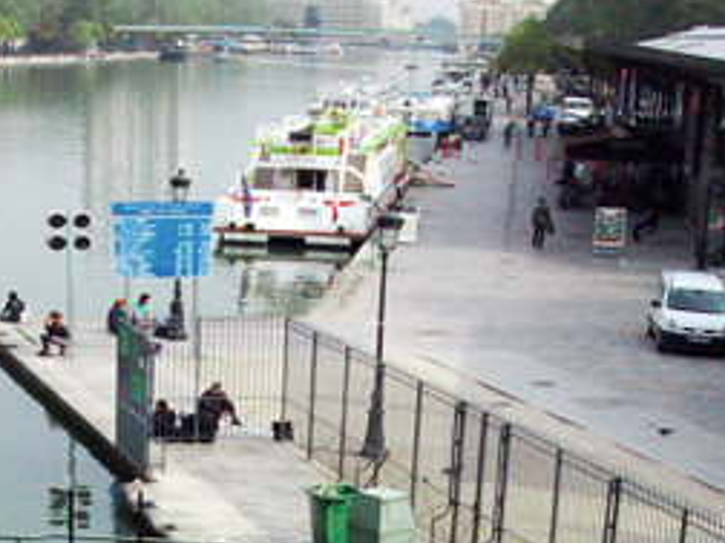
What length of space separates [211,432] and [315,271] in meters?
23.7

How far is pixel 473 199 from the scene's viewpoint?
60729 mm

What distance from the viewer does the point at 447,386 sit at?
27.2 metres

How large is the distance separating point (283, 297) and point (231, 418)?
17.5 meters

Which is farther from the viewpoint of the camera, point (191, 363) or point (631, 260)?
point (631, 260)

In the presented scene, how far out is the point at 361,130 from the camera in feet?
183

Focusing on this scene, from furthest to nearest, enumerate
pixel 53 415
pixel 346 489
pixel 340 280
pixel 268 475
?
1. pixel 340 280
2. pixel 53 415
3. pixel 268 475
4. pixel 346 489

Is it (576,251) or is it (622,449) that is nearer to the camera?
(622,449)

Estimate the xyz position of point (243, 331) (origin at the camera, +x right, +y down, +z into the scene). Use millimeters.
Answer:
(-2673, 1353, 31412)

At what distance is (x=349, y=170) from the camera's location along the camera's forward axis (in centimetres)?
5073

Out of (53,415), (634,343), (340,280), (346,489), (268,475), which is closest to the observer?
(346,489)

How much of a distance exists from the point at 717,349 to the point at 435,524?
13.6 metres

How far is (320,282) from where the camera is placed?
44.1 meters

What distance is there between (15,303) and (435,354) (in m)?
10.1

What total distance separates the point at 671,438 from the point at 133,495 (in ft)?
31.7

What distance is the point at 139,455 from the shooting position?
2094 cm

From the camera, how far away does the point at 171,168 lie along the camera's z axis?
72.9 m

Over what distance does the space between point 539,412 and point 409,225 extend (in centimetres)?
2208

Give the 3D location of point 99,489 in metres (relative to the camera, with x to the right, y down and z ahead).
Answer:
(-4.20, 3.50, 22.10)

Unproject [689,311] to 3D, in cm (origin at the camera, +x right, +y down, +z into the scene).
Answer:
(699, 89, 3150)

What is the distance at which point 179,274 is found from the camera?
2660 centimetres

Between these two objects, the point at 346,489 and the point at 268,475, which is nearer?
the point at 346,489

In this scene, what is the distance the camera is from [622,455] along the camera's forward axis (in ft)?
76.8
